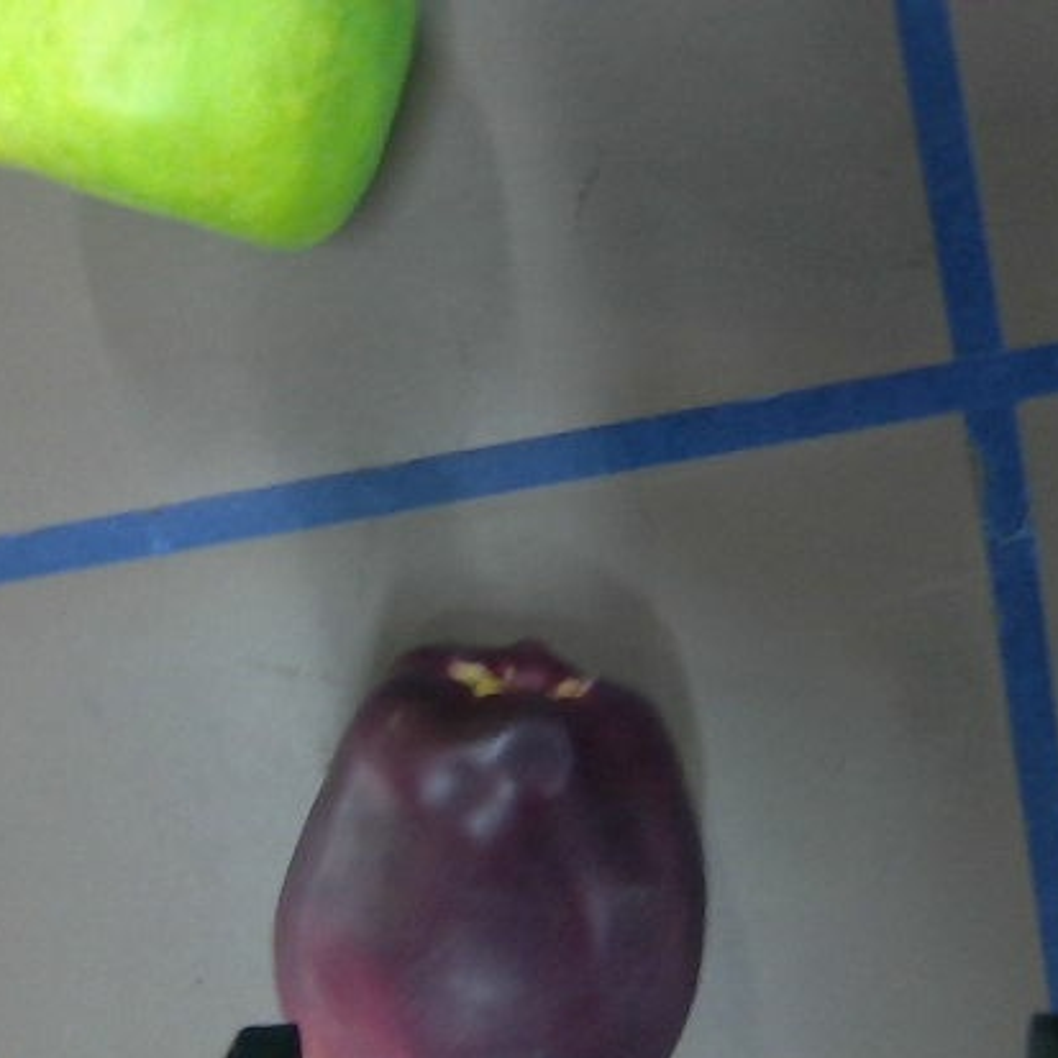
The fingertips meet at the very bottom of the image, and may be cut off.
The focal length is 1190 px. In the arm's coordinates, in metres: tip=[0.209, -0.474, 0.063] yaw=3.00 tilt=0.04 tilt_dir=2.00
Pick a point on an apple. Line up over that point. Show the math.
Apple: at (236, 116)
Going straight down, the gripper lands at: (629, 894)
Gap right in the image ≈ -0.058 m
Gap up in the image ≈ 0.129 m
Image right, in the arm's axes = (cos(yaw), sin(yaw)) = (cos(3.00), sin(3.00)) = (-0.990, 0.141)
Image up, in the arm's axes = (-sin(yaw), cos(yaw)) = (-0.141, -0.990)
Move = gap right · image right + gap up · image up = -0.058 · (-0.990, 0.141) + 0.129 · (-0.141, -0.990) = (0.039, -0.136) m
Goal = tip + move = (0.209, -0.474) + (0.039, -0.136) = (0.248, -0.610) m
Length of the move = √(0.039² + (-0.136)²) = 0.141 m
Lined up already (within 0.02 m)? 0.141 ≥ 0.02, so no
